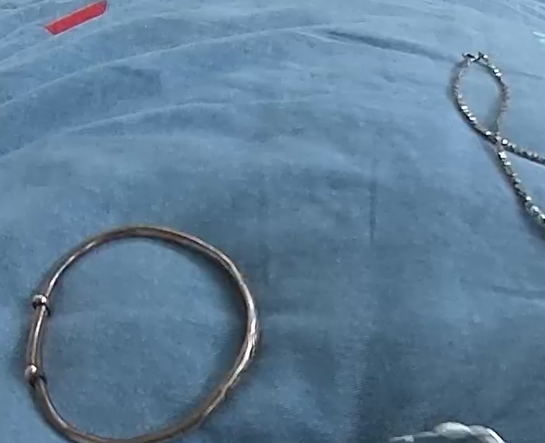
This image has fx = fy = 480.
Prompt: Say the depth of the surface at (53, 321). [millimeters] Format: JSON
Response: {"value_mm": 129}

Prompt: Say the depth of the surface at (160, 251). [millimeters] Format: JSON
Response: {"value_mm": 145}

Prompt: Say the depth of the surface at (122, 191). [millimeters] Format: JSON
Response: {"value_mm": 163}

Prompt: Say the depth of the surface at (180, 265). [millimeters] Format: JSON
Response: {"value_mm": 141}

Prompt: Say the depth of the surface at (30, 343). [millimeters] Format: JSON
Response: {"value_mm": 123}

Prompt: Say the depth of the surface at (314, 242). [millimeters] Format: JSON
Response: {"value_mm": 145}

